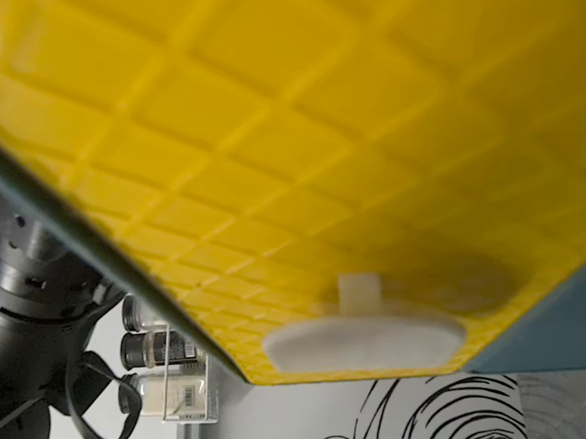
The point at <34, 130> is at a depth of 0.054 metres.
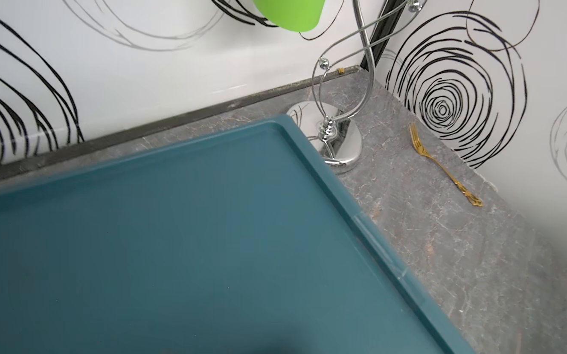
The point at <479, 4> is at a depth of 0.536 metres.
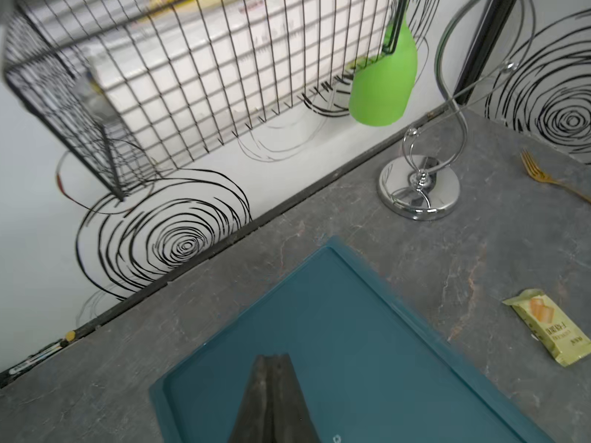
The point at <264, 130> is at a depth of 0.435 metres.
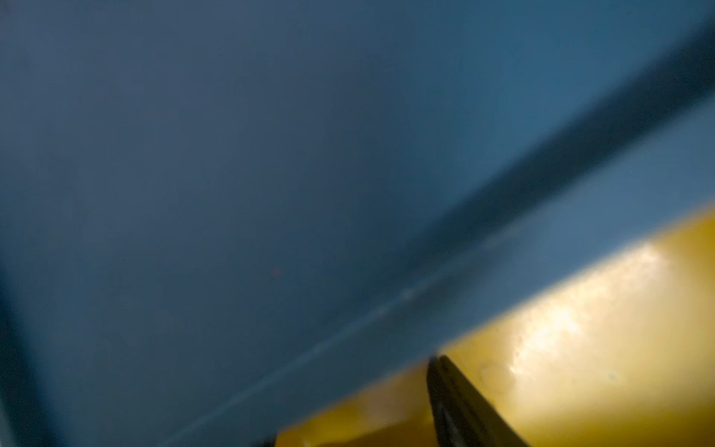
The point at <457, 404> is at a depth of 0.069 metres.
